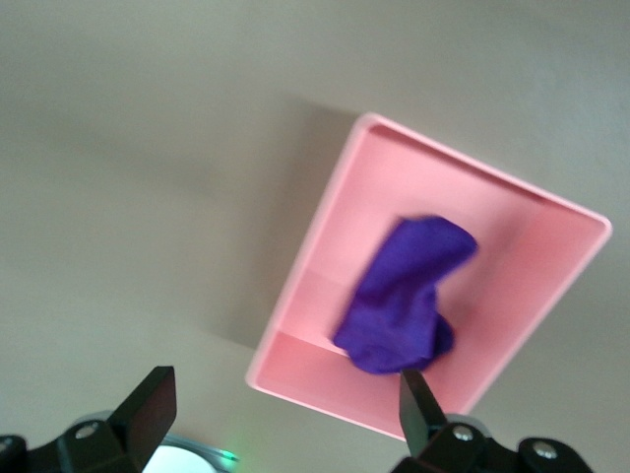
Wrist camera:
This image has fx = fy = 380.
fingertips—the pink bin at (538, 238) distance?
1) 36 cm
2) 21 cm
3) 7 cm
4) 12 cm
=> 1
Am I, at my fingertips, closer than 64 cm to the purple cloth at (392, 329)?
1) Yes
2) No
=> 1
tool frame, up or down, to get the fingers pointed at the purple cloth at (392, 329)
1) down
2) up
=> 1
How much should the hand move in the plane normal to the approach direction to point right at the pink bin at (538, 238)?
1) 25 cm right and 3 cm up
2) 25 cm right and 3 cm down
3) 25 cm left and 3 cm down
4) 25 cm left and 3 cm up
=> 1
